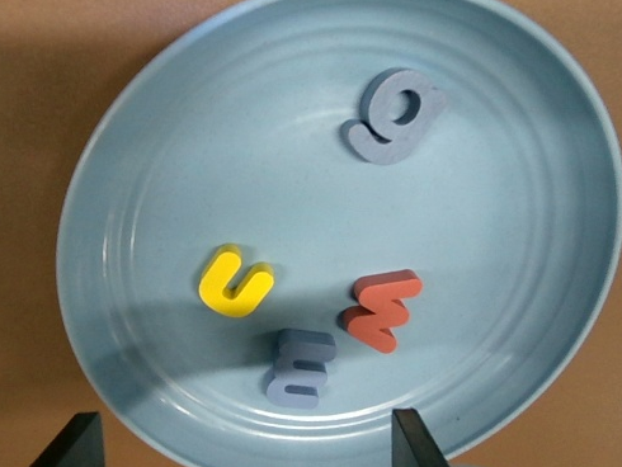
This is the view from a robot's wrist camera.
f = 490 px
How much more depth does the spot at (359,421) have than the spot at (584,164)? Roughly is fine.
Subtracting the depth of the spot at (584,164) from that of the spot at (359,421) gives 0.04 m.

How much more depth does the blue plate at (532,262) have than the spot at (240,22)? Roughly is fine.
Subtracting the depth of the spot at (240,22) from that of the blue plate at (532,262) gives 0.07 m.

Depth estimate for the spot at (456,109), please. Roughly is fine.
The image puts the spot at (456,109) at a depth of 0.17 m.

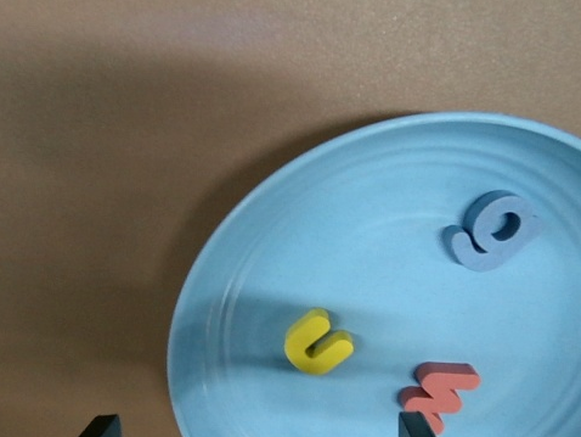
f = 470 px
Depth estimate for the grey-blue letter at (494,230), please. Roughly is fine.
The image puts the grey-blue letter at (494,230) at a depth of 0.18 m.

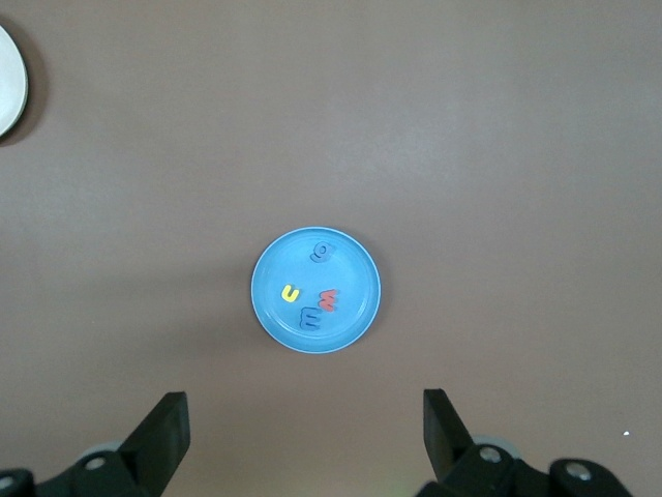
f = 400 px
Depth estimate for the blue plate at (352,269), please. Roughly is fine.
The image puts the blue plate at (352,269) at a depth of 0.63 m.

